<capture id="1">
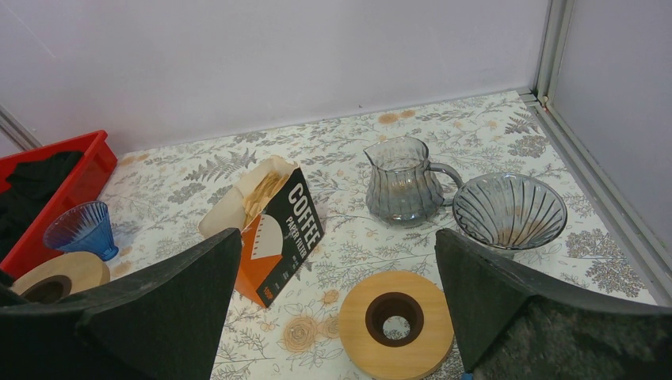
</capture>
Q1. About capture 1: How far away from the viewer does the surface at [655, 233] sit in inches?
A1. 16.7 inches

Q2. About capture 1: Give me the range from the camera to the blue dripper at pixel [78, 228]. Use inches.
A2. 21.3 inches

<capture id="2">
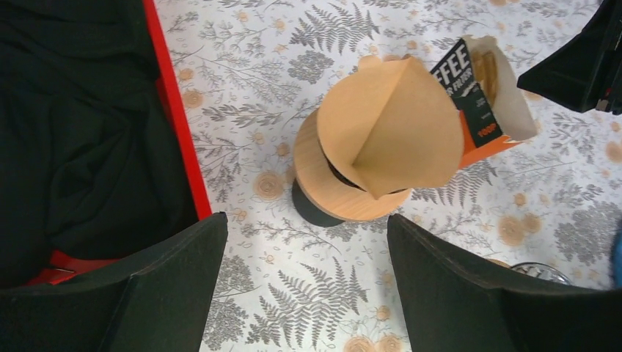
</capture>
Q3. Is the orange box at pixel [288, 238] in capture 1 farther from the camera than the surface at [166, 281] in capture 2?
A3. yes

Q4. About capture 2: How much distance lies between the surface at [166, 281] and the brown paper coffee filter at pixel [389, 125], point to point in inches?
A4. 8.8 inches

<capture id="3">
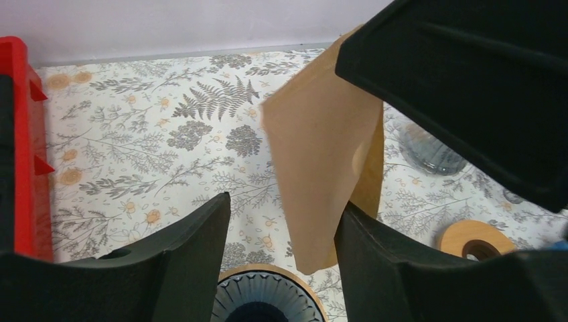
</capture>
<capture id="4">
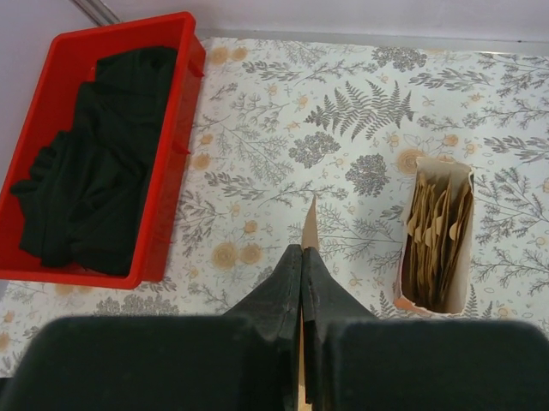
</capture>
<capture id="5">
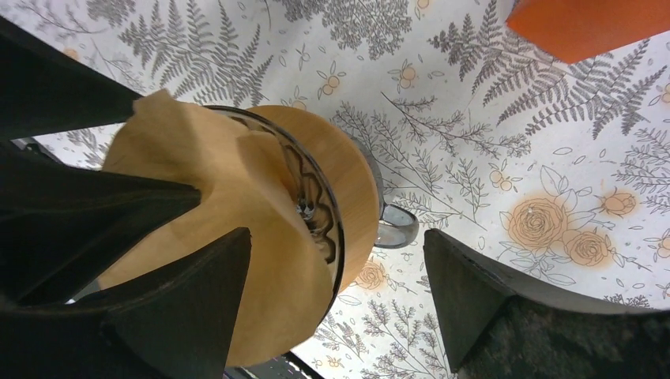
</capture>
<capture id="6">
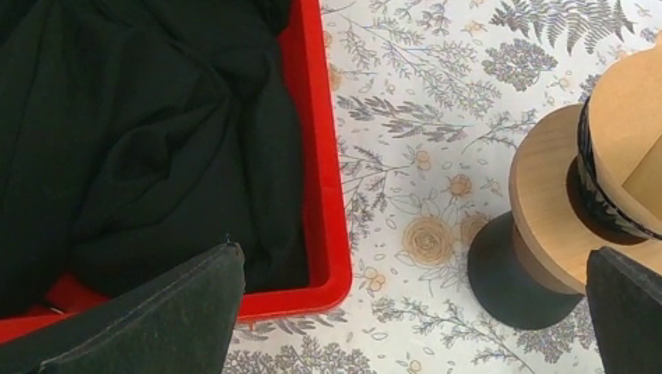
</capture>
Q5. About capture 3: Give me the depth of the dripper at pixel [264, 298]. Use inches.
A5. 8.9 inches

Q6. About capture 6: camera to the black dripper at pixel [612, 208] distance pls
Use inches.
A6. 10.1 inches

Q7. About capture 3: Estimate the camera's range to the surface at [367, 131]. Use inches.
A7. 4.5 inches

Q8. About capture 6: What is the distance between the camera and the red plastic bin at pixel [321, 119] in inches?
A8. 15.5 inches

